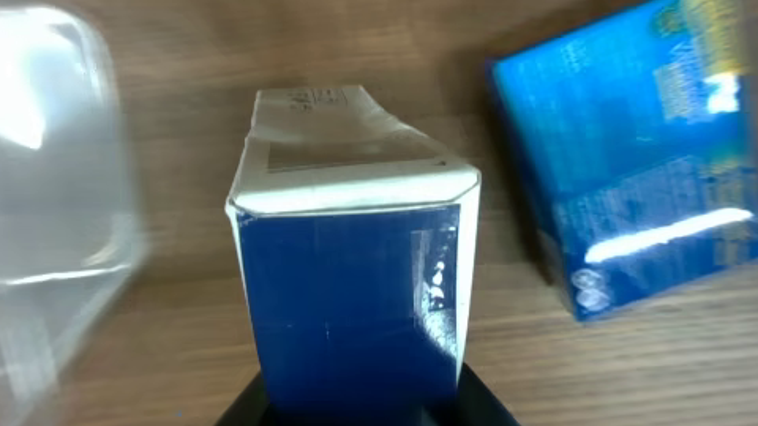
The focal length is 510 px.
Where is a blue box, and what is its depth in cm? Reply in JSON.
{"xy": [621, 95], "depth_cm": 18.5}
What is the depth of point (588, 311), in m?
0.212
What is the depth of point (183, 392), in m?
0.249
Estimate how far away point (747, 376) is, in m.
0.257
